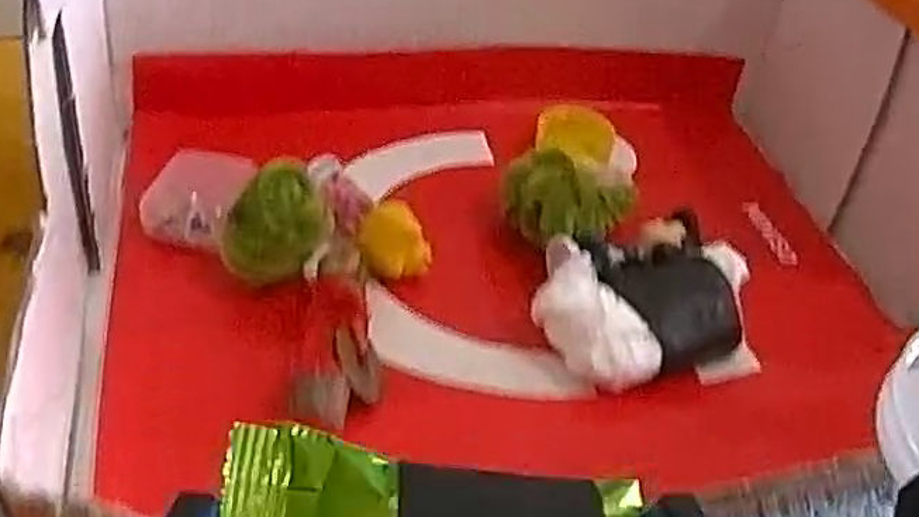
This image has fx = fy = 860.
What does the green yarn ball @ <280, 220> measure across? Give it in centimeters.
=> 2.7 centimetres.
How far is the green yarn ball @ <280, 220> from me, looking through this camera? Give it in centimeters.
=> 24.4 centimetres.
